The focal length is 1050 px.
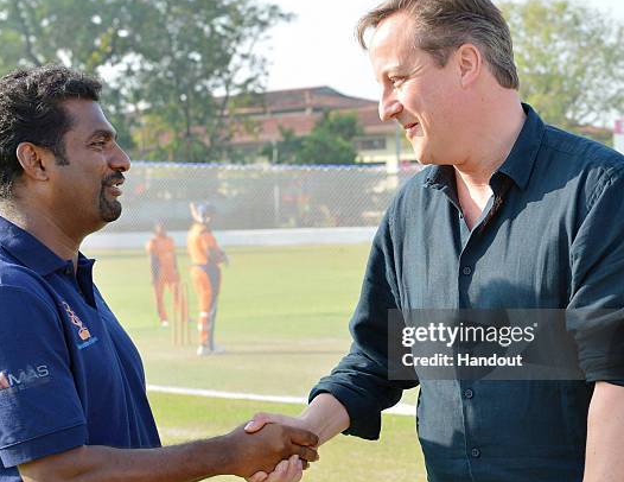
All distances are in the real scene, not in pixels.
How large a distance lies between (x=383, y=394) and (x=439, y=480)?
0.54m

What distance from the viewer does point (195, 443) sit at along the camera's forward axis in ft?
9.00

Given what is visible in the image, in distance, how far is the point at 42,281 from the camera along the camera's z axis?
2.64m

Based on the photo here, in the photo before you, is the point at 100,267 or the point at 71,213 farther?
the point at 100,267

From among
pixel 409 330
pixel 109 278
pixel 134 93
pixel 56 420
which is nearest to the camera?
pixel 56 420

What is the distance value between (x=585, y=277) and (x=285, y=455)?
1.30 metres

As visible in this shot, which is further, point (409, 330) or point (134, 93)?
point (134, 93)

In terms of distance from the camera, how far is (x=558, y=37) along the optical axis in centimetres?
6232

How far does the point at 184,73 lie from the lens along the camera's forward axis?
59.0m

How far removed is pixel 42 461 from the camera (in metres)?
2.47

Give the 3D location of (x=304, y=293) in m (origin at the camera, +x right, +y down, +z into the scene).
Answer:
(-0.11, 0.77, 15.36)

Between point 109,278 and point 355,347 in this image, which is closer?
point 355,347

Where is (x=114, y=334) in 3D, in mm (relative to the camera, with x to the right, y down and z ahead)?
(-552, 260, 2937)

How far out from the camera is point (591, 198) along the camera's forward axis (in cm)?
242

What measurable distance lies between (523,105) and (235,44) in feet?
194

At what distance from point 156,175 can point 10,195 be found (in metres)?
9.00

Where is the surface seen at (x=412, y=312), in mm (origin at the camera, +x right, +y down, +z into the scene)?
(278, 199, 2904)

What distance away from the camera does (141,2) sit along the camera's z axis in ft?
195

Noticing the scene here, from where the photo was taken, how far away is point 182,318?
40.0 feet

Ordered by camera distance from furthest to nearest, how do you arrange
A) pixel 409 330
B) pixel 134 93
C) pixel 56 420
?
pixel 134 93, pixel 409 330, pixel 56 420

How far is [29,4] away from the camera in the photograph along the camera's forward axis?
57569mm

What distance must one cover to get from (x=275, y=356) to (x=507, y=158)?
31.2ft

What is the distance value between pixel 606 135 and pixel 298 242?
173 feet
